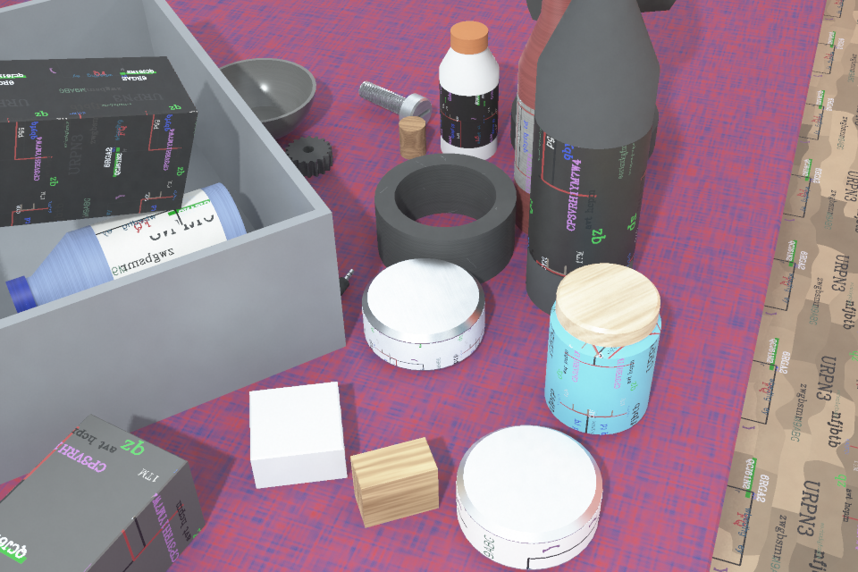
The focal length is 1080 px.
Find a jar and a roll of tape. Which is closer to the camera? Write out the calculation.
Jar: pixel (602, 348), depth ≈ 64.0 cm
Roll of tape: pixel (447, 195), depth ≈ 85.3 cm
Compare the depths: 64.0 < 85.3
Closer: jar
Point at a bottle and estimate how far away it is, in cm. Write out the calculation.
Location: (469, 93)
Opposite edges: (440, 89), (498, 90)
Apparent size = √((498 - 440)² + (90 - 89)²) = 58 px
True size ≈ 4.7 cm
Distance from the camera = focal length × true size / apparent size = 1080 × 4.7 / 58 = 87.5 cm
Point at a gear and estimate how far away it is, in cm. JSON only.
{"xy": [310, 155], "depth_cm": 90.1}
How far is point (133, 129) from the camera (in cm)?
69.3
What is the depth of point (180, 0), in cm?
113.8
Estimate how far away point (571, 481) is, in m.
0.62
